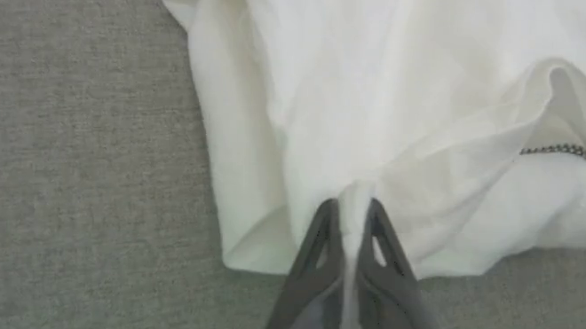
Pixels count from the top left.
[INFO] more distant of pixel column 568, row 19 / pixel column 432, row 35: Pixel column 568, row 19.
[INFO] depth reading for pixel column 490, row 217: 15.3 cm.
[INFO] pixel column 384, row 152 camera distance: 14.4 cm.
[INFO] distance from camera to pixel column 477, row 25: 17.3 cm.
